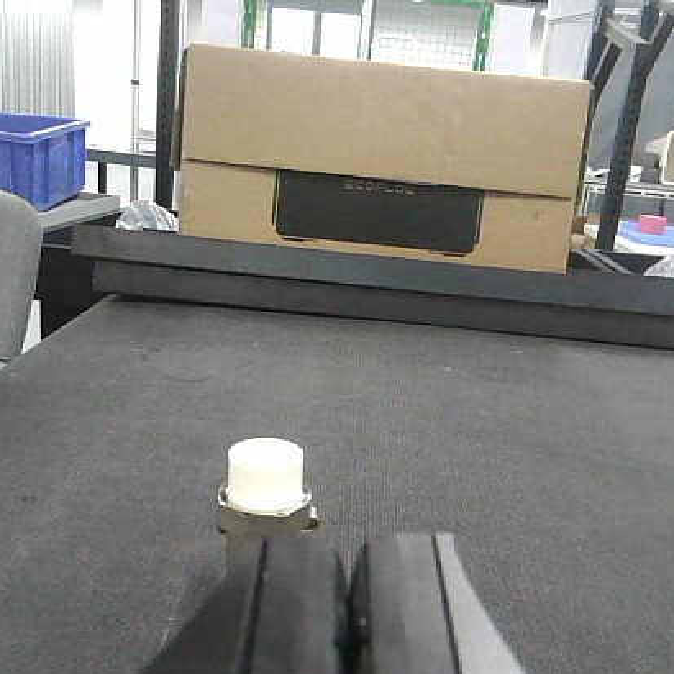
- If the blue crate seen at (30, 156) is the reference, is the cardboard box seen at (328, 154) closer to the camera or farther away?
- closer
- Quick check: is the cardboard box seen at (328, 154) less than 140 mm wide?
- no
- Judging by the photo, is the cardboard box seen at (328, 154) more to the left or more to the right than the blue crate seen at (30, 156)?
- right
